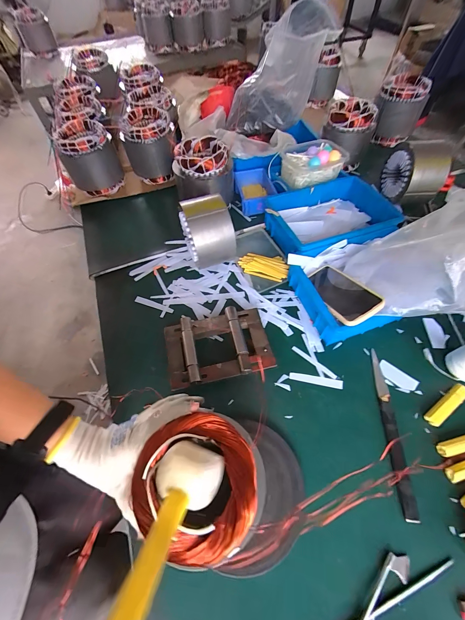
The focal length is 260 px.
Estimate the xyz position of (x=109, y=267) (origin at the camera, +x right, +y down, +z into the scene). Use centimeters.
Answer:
(-31.6, -11.1, 68.2)

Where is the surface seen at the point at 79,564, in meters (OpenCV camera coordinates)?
(-0.169, 0.281, 0.292)

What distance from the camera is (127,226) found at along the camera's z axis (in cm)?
79.6

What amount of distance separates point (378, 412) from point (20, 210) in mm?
2828

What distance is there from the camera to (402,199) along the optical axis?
0.725 m

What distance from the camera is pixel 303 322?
57.1 centimetres

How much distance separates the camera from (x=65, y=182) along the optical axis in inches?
79.13

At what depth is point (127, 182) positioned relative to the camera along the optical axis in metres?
0.953

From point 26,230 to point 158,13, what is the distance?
1673mm

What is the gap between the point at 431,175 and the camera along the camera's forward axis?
68.1cm

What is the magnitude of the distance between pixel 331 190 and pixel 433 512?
0.702 metres

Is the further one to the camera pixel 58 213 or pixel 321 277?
pixel 58 213

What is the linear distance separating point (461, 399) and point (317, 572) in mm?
367

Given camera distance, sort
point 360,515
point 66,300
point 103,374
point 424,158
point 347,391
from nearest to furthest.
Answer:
point 360,515, point 347,391, point 424,158, point 103,374, point 66,300

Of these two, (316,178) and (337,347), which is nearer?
(337,347)

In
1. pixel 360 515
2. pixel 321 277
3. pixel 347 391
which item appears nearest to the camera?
pixel 360 515

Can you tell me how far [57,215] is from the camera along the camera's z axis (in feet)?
6.854

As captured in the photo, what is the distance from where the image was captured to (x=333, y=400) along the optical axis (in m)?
0.483

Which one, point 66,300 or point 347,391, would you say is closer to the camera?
point 347,391

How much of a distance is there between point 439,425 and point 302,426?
8.97 inches

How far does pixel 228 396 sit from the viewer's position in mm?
493

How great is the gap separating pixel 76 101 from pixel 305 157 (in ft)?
2.661

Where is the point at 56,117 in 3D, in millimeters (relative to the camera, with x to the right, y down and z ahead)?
(-529, -579, 796)
